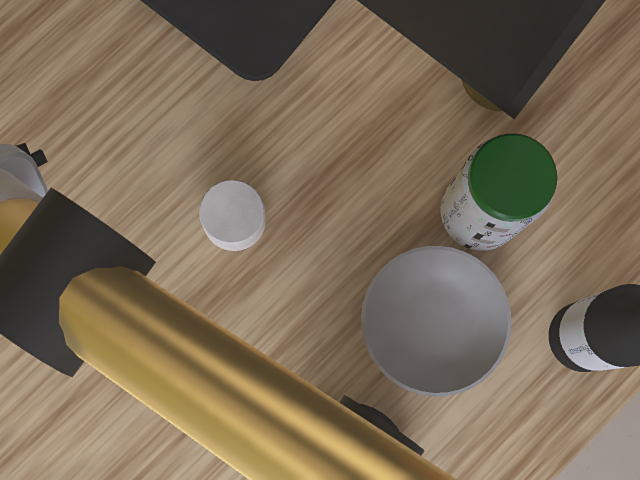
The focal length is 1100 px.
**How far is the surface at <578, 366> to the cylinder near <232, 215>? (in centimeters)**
31.0 cm

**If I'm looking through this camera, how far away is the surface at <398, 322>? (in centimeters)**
93.3 cm

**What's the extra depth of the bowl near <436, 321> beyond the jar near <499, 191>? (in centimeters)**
13.1 cm

